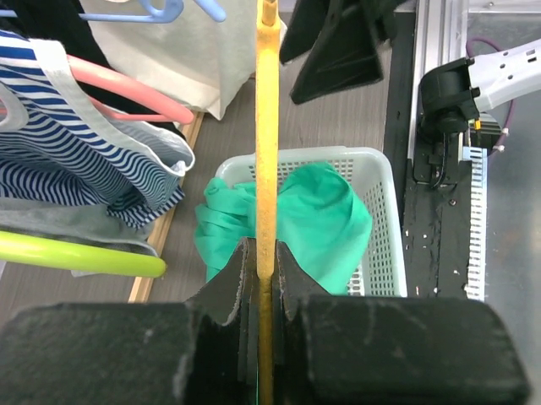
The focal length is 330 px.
depth diff pixel x=467, y=34 - pixel x=326, y=220: 0.10 m.
pixel x=434, y=177 or pixel x=285, y=78 farther away: Pixel x=285, y=78.
pixel x=149, y=26 range from camera: 0.46 m.
estimated depth of pixel x=111, y=229: 0.38 m.
depth reading for pixel x=90, y=291: 0.62 m.
Distance (pixel x=285, y=78, pixel x=467, y=34): 0.35 m.
